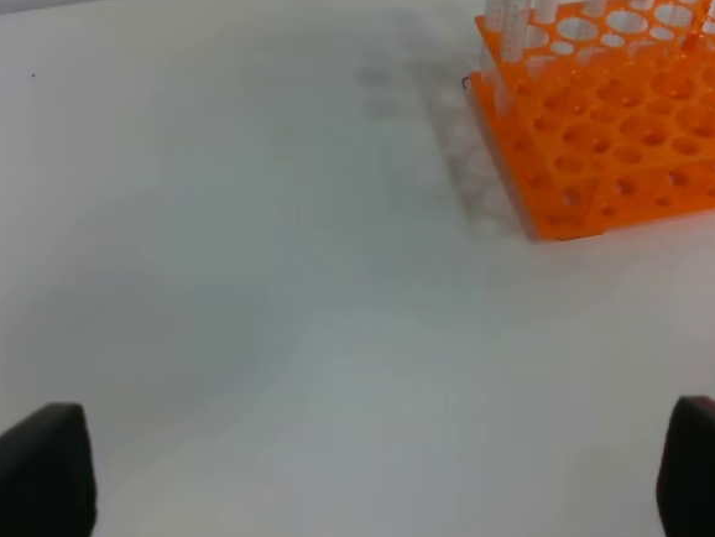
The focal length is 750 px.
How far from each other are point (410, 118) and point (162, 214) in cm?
18.3

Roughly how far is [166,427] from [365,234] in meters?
0.166

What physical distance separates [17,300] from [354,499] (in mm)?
229

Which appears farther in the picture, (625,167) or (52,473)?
(625,167)

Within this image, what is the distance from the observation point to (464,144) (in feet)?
1.686

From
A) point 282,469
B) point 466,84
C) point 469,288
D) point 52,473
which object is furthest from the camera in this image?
point 466,84

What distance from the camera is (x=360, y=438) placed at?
389mm

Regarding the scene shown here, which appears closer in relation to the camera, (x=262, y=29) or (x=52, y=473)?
(x=52, y=473)

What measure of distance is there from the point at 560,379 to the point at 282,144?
242 millimetres

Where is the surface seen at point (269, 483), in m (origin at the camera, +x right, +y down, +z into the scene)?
(-0.044, 0.107, 0.375)

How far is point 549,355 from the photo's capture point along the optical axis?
0.418 metres

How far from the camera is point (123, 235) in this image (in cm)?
46.9

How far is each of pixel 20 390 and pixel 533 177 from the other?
12.71 inches

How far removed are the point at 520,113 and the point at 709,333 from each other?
16.8cm

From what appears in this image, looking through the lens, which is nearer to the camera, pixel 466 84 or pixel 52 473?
pixel 52 473

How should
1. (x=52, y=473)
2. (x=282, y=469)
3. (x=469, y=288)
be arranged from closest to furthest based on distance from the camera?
(x=52, y=473), (x=282, y=469), (x=469, y=288)

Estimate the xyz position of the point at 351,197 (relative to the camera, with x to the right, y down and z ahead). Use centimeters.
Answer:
(-0.4, -4.6, 48.7)

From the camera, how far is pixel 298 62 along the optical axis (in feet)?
1.854

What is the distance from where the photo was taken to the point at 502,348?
0.421 m

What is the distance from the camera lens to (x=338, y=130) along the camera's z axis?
523 millimetres

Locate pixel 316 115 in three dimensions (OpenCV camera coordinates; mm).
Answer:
(-29, -108, 531)

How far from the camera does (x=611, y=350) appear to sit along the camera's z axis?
1.377ft

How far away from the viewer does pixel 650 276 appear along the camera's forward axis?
17.69 inches
